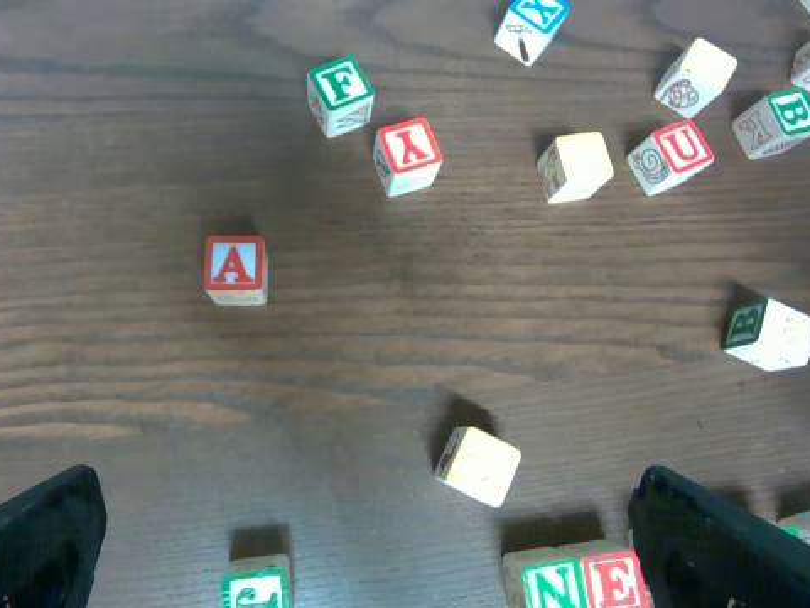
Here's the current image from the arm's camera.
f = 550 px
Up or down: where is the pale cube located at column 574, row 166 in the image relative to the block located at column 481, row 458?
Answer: up
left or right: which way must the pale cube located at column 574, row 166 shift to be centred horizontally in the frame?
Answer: left
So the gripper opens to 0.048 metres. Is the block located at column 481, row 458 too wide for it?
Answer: no
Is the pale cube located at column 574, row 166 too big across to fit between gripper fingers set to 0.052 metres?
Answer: no
